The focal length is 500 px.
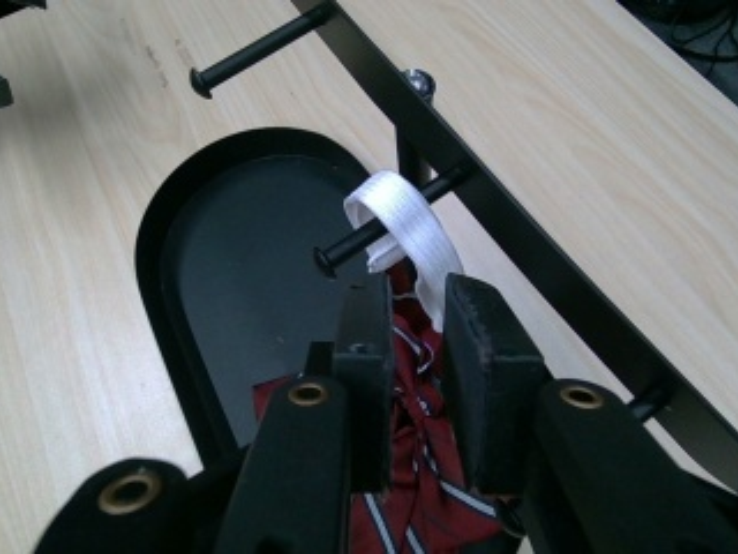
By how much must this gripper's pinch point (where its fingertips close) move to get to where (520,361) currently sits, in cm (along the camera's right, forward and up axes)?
(1.3, -4.1, -0.6)

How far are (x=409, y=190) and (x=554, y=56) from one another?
0.322m

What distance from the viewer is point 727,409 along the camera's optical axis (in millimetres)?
269

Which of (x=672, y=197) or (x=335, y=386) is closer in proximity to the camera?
(x=335, y=386)

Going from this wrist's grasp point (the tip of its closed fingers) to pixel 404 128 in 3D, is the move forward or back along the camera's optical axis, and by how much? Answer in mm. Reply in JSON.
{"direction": "forward", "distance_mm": 24}

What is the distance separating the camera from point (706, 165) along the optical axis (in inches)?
12.92

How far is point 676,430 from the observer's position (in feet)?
0.285

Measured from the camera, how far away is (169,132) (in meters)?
0.374

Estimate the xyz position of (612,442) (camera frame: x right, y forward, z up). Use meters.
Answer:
(0.029, 0.060, -0.020)

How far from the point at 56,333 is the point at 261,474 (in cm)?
32.1

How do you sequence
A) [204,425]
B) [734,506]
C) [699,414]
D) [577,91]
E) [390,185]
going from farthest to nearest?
[577,91] > [204,425] > [390,185] > [699,414] > [734,506]

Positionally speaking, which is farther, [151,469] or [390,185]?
[390,185]

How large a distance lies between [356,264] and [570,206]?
14.3cm

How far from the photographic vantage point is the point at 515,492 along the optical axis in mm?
78

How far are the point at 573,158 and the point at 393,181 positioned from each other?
0.263 metres

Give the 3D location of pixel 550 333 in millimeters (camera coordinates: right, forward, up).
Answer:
(105, 292, -33)

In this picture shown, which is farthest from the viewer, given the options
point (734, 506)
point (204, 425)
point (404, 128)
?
point (204, 425)

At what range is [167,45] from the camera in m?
0.410

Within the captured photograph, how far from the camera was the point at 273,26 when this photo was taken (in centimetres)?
40.9

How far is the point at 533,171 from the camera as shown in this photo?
33.5cm

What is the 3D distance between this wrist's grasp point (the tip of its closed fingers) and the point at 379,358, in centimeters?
3.9

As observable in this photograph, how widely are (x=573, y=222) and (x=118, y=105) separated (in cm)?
34.7

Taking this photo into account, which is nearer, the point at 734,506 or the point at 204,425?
the point at 734,506

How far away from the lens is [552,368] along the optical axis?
28.4 centimetres

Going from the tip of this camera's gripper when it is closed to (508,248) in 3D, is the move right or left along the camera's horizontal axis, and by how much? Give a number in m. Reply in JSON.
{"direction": "right", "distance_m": 0.021}

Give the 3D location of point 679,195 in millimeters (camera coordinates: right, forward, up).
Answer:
(199, 321, 53)

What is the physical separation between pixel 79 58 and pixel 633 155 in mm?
436
